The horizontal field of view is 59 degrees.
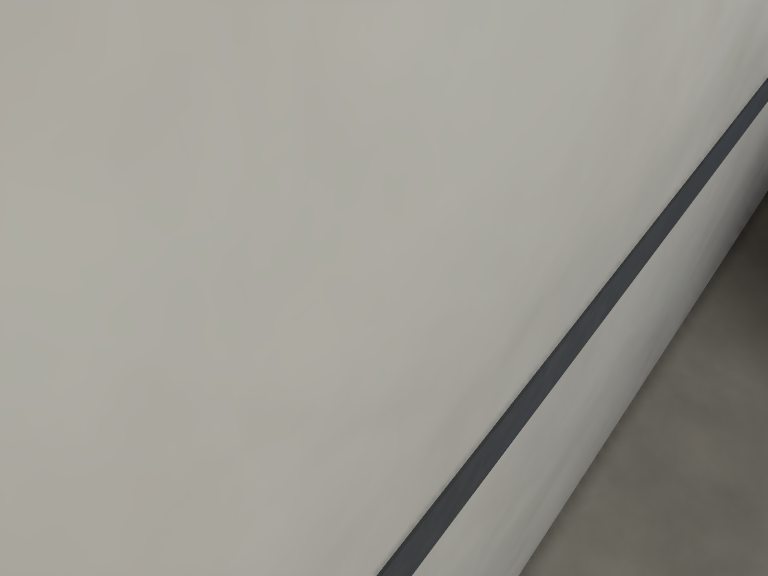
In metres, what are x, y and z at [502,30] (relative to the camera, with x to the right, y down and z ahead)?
(0.062, -0.136, 0.359)

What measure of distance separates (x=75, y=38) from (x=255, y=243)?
11.2cm

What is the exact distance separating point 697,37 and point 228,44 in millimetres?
631

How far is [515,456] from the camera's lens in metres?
0.930

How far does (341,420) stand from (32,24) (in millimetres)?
297

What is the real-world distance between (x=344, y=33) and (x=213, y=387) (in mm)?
156

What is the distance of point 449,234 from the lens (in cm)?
42.3

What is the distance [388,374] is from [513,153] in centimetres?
16.6

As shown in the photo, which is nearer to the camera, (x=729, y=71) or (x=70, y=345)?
(x=70, y=345)

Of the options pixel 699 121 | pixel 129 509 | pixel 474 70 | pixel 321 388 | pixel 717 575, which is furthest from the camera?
pixel 717 575

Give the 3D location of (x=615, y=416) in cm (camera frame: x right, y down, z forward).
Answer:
(61.7, 34.3, 181.8)

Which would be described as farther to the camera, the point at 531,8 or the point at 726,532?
the point at 726,532

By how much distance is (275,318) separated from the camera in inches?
12.20

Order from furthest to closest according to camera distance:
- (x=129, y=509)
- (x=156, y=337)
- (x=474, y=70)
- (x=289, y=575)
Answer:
(x=289, y=575) → (x=474, y=70) → (x=129, y=509) → (x=156, y=337)

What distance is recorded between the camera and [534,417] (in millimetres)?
913

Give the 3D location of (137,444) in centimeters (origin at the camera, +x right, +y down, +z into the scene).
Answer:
(-9.8, 6.2, 27.2)

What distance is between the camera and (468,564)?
3.337 feet

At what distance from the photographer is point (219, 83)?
22.2 centimetres

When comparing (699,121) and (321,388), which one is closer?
(321,388)

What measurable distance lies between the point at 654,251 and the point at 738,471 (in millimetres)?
1092

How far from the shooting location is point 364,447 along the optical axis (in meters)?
0.469

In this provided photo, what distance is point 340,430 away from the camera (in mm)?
424

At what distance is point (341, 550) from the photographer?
0.527 m
